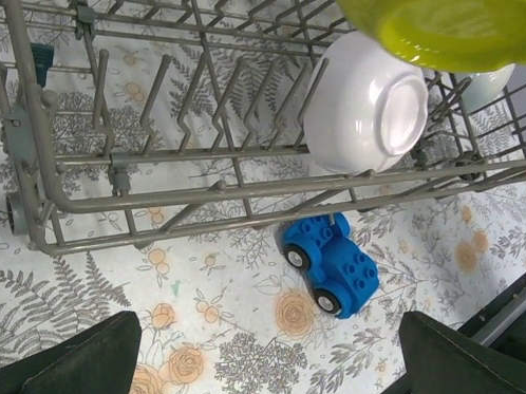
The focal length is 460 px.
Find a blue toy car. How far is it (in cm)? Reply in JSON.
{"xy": [321, 252], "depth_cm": 39.0}
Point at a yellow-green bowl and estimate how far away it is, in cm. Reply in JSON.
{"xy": [455, 36], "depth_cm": 14.4}
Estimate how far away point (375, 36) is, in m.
0.151
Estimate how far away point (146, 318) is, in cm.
32.4
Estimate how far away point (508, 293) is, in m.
0.579
